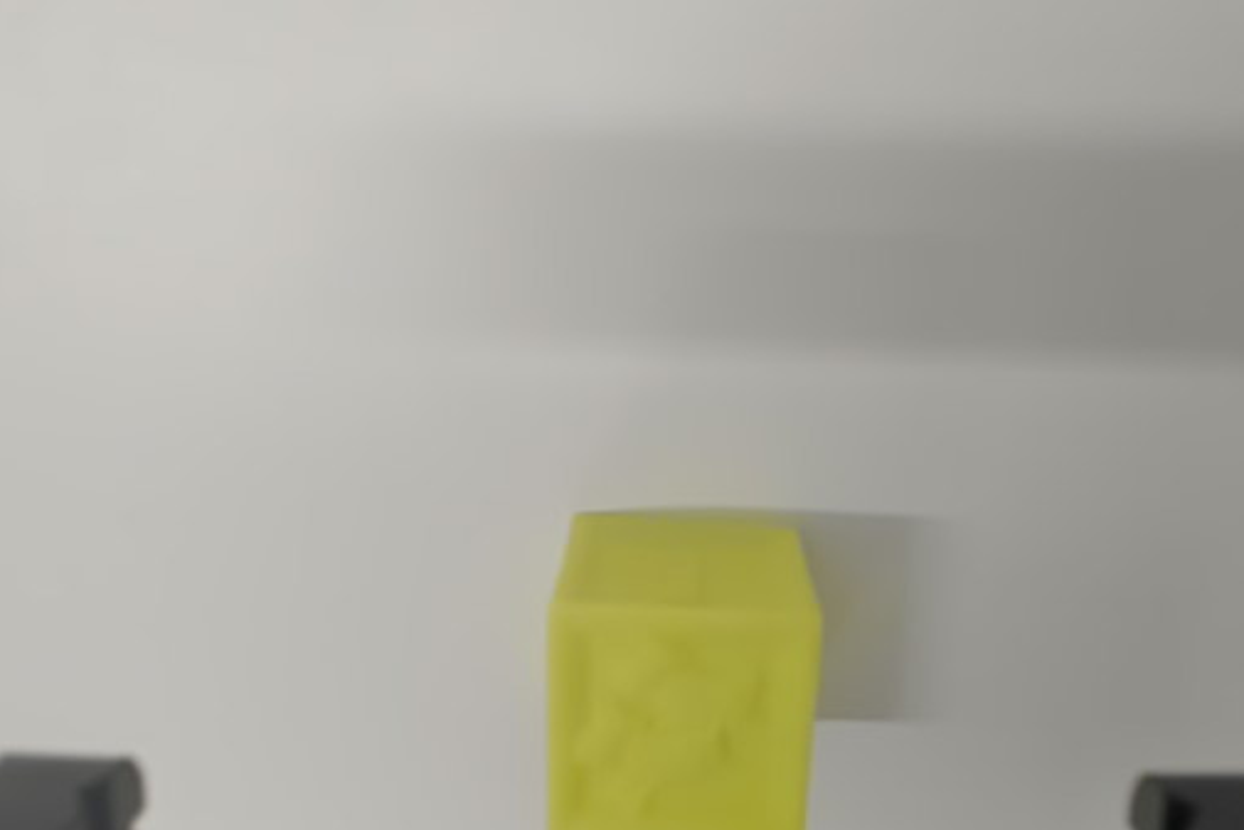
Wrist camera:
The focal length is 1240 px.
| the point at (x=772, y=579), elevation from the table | 0.034 metres. |
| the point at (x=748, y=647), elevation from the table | 0.054 metres. |
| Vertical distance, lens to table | 0.280 metres. |
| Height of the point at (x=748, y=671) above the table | 0.055 metres. |
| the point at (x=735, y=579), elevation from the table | 0.035 metres. |
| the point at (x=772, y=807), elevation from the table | 0.055 metres. |
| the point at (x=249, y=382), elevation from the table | 0.000 metres. |
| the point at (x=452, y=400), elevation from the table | 0.000 metres. |
